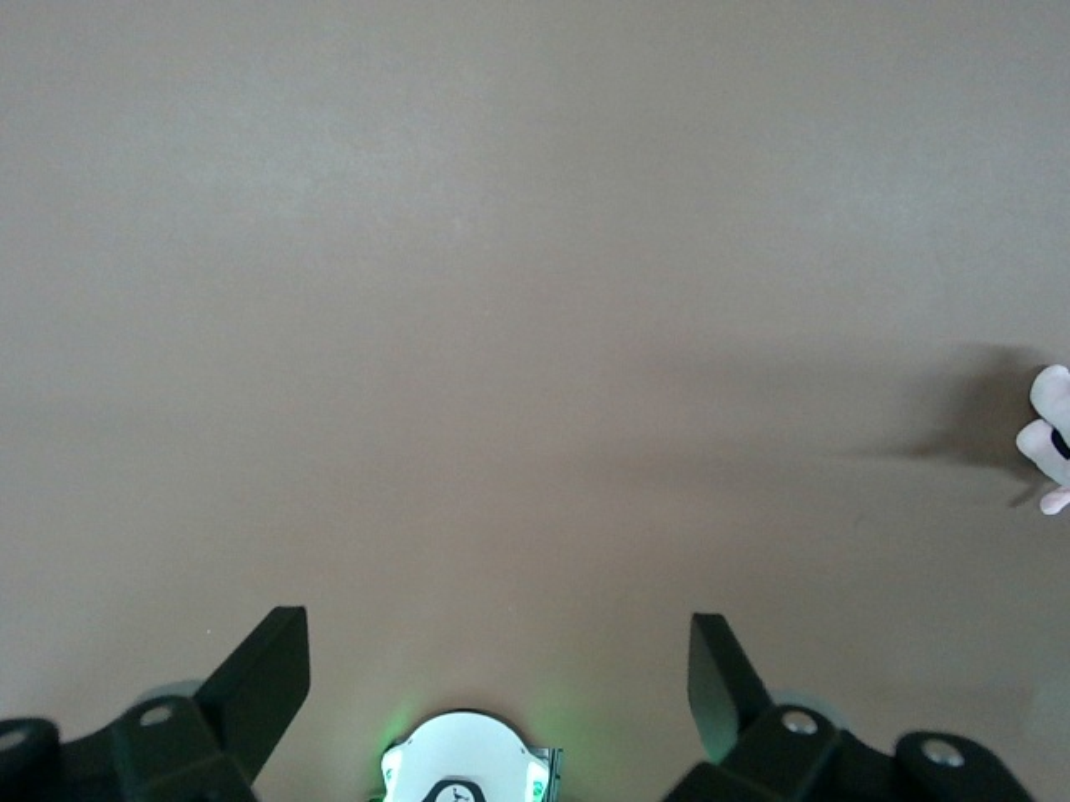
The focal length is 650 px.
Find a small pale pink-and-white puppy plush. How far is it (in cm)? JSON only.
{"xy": [1042, 443], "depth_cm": 59.4}
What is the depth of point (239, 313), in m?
0.616
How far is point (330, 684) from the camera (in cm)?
70.1
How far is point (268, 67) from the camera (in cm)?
56.8
